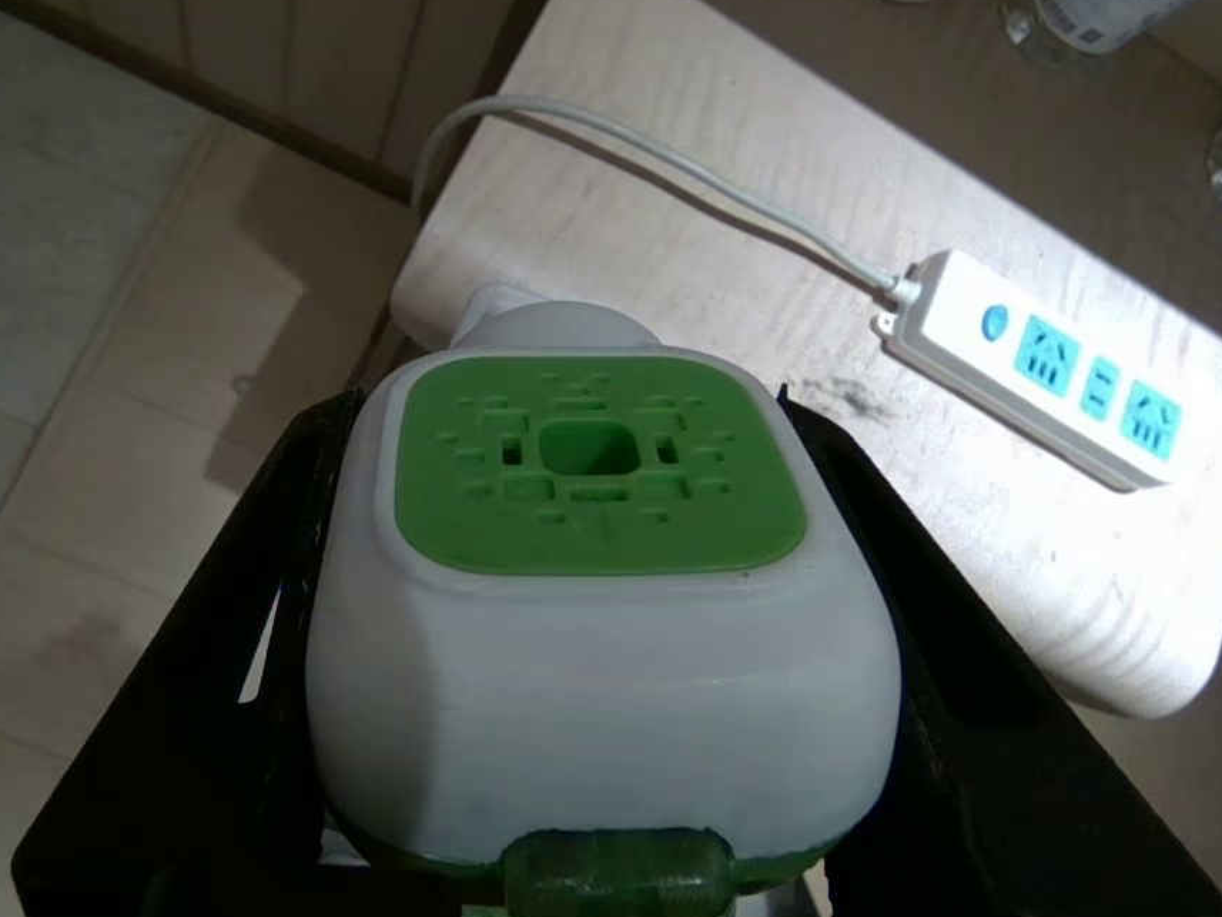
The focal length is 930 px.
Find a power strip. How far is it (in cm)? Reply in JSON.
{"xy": [988, 342], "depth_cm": 43.9}
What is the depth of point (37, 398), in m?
1.070
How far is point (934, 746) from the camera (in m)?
0.069
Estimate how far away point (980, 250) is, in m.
0.480
